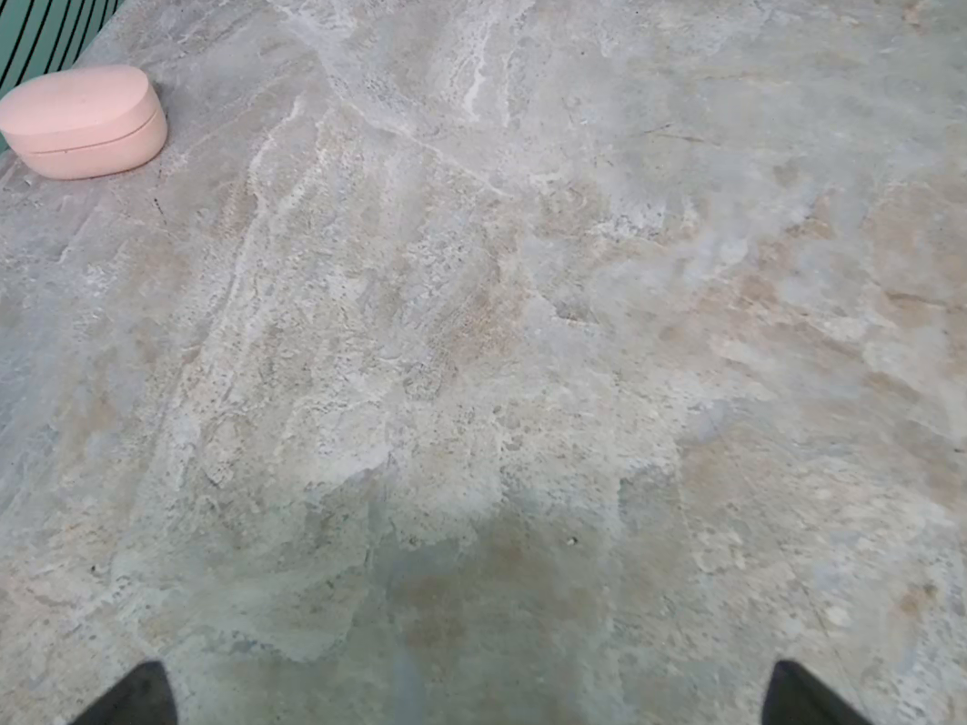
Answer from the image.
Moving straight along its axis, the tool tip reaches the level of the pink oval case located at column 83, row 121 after 7 in.
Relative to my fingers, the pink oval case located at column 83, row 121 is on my left.
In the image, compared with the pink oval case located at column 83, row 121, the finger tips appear lower.
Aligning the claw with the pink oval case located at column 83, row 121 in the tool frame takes 6 in left and 2 in up.
